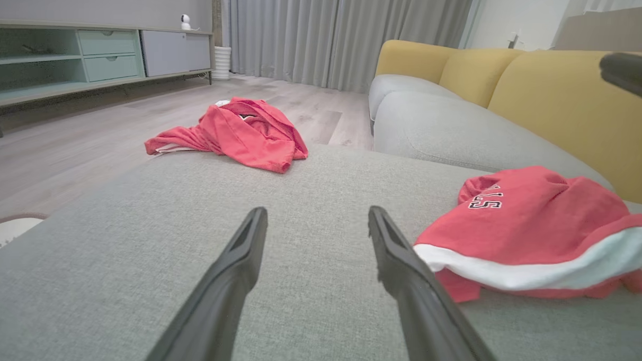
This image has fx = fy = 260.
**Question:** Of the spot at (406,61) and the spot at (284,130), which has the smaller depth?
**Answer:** The spot at (284,130).

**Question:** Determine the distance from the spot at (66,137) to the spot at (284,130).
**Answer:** 4.8 ft.

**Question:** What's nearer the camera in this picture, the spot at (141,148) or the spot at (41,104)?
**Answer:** The spot at (141,148).

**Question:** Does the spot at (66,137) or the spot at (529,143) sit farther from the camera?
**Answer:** The spot at (66,137).

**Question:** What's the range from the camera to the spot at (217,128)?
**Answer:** 1.2 ft.

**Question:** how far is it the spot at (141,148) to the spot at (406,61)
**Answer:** 8.0 ft.

